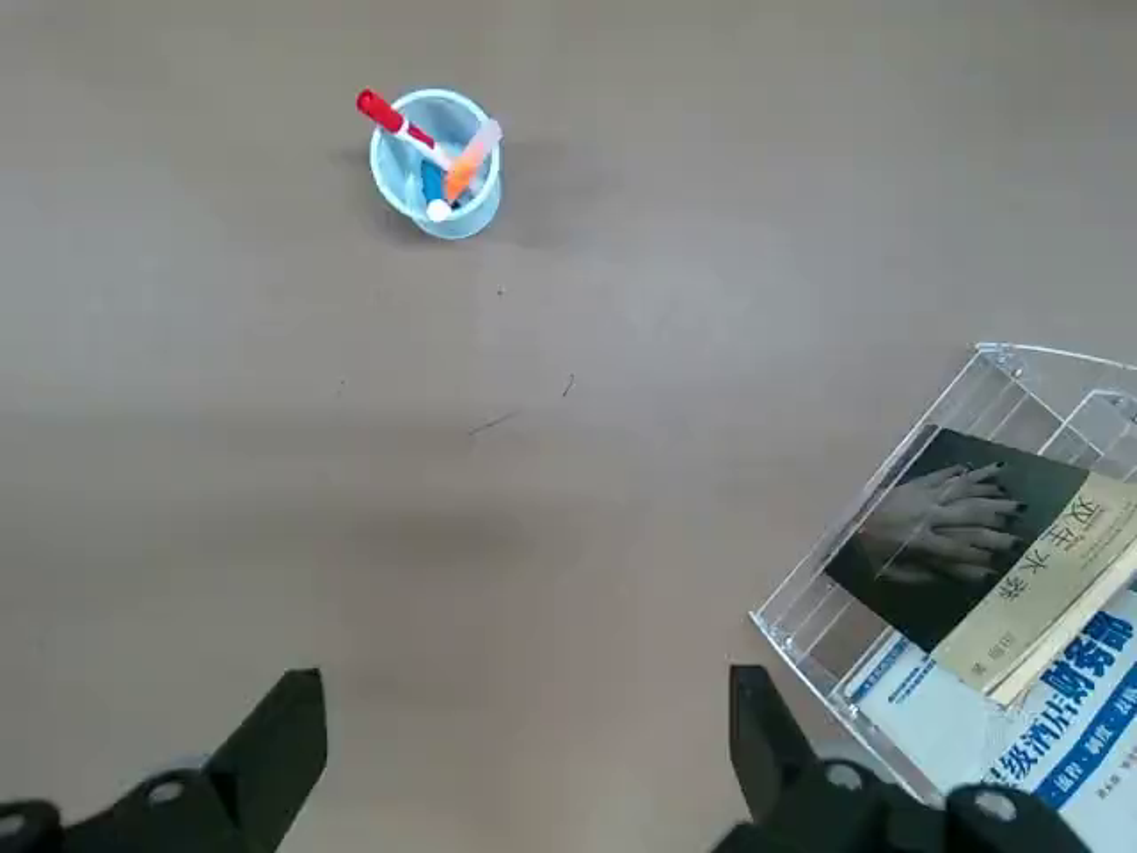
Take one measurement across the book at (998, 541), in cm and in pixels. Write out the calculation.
Physical span: about 16.1 cm
Edge pixels: (921, 647), (1056, 463)
Apparent span = sqrt((1056 - 921)^2 + (647 - 463)^2) = 228 px
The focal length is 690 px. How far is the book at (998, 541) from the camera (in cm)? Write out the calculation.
Depth = focal length * physical span / apparent span = 690 * 16.1 / 228 = 48.7 cm
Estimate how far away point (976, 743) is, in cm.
43.8
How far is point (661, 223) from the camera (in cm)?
58.1
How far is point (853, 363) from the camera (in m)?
0.597
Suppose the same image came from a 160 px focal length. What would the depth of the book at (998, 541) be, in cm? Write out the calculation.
Depth = focal length * physical span / apparent span = 160 * 16.1 / 228 = 11.3 cm
